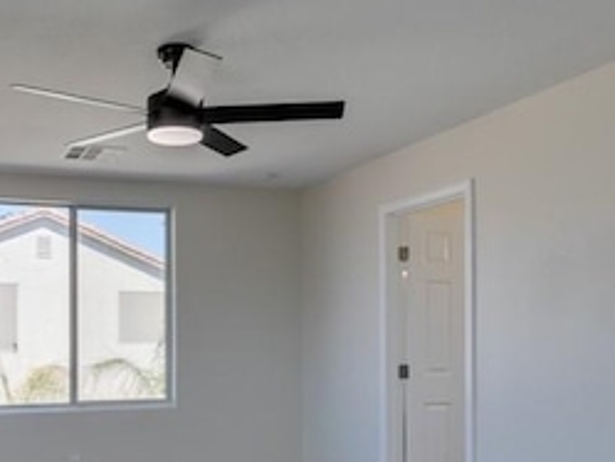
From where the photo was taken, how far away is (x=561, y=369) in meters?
3.59

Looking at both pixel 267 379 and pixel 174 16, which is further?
pixel 267 379

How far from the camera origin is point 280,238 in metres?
5.80

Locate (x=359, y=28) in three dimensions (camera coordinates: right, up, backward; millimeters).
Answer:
(158, 726, -2881)

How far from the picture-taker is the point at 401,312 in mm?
4829

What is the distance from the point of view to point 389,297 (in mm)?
4797

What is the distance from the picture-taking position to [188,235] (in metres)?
5.43

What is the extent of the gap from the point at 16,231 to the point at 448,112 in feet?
9.58

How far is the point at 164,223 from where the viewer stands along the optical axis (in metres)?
5.44

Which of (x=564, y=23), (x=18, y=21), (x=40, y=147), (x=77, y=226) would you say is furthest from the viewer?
(x=77, y=226)

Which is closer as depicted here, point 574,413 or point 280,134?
point 574,413

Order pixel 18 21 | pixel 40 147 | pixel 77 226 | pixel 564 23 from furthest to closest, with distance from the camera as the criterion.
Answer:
pixel 77 226
pixel 40 147
pixel 564 23
pixel 18 21

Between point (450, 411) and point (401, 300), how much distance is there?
0.84 m

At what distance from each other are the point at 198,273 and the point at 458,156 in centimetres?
209

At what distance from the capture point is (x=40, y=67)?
2971 mm

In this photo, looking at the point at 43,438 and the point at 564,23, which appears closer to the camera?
the point at 564,23

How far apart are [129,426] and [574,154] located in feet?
10.8

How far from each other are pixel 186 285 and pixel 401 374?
1.69 m

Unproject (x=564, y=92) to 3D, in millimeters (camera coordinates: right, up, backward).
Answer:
(1104, 592, -3694)

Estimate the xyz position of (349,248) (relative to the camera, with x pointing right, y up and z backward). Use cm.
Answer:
(25, -14, -522)

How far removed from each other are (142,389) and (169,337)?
0.44 meters

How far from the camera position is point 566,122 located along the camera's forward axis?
3681mm

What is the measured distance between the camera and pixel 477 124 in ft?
13.7
